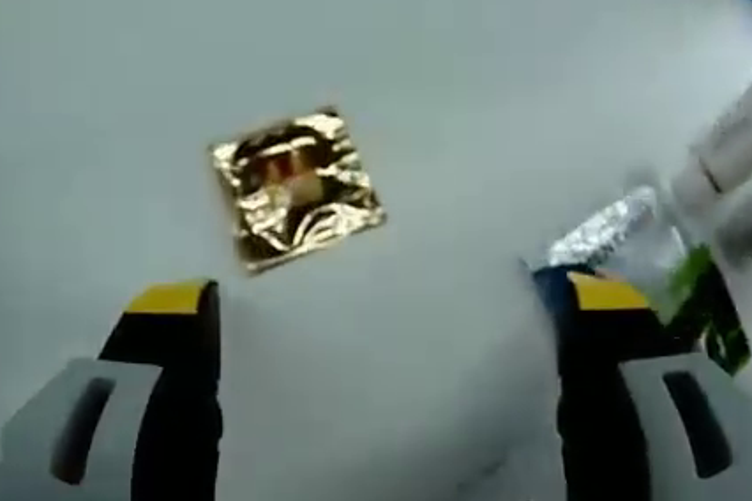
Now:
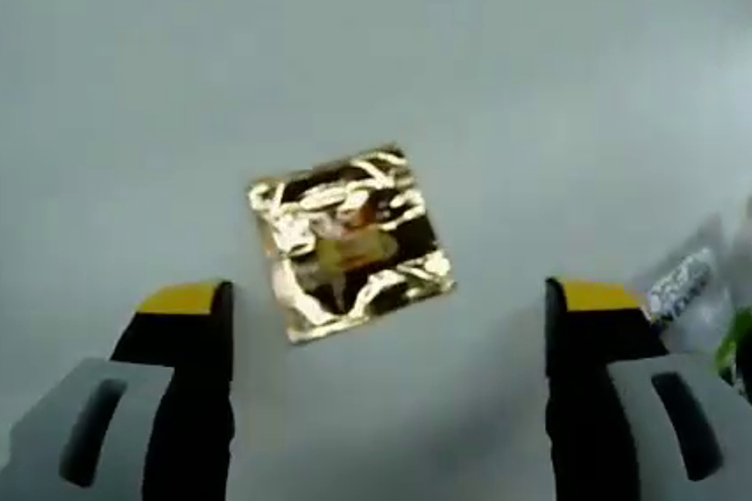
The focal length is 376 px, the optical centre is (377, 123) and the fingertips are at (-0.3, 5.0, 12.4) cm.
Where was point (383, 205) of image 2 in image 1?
[322, 154]
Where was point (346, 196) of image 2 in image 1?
[290, 149]
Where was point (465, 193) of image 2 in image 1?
[396, 152]
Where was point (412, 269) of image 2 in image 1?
[345, 205]
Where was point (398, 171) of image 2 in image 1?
[335, 127]
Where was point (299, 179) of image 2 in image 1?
[251, 137]
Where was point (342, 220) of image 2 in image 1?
[287, 168]
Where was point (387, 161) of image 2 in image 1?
[325, 120]
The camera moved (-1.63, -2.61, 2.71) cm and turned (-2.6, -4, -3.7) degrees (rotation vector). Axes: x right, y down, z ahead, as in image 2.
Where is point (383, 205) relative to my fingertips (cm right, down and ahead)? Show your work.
In image 1: (322, 154)
Lens distortion: small
Without the rotation = (322, 154) rotated by (2.6, 4, 3.7) degrees = (347, 134)
Shift in y = 134 − 205 = -71 px
Pixels from centre = 134 − 123 = 11 px
Depth = (focal length × move down − pixels from centre × move ahead) / shift = (376 × (-2.61) − 11 × 2.71) / (-71) = (-981.36 − 29.81) / (-71) = -1011.17 / (-71) = 14.2 cm
Right of the camera = (x − centre x) × depth / focal length = (383 − 377) × 14.2 / 376 = 0.2 cm
Down from the camera = (y − centre y) × depth / focal length = (205 − 123) × 14.2 / 376 = 3.1 cm
From the fingertips = (right, down, depth) − fingertips = (0.2, 3.1, 14.2) − (-0.3, 5.0, 12.4) = (0.5, -1.9, 1.8) cm
If I closed now, would that point be between the fingertips? no
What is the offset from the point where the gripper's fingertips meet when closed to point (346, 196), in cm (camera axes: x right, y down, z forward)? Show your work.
In image 1: (290, 149)
Lens distortion: small
Without the rotation = (290, 149) rotated by (2.6, 4, 3.7) degrees = (316, 127)
Shift in y = 127 − 196 = -69 px
Pixels from centre = 127 − 123 = 4 px
Depth = (focal length × move down − pixels from centre × move ahead) / shift = (376 × (-2.61) − 4 × 2.71) / (-69) = (-981.36 − 10.84) / (-69) = -992.2 / (-69) = 14.4 cm
Right of the camera = (x − centre x) × depth / focal length = (346 − 377) × 14.4 / 376 = -1.2 cm
Down from the camera = (y − centre y) × depth / focal length = (196 − 123) × 14.4 / 376 = 2.8 cm
From the fingertips = (right, down, depth) − fingertips = (-1.2, 2.8, 14.4) − (-0.3, 5.0, 12.4) = (-0.9, -2.2, 2.0) cm
If I closed now, would that point be between the fingertips? no
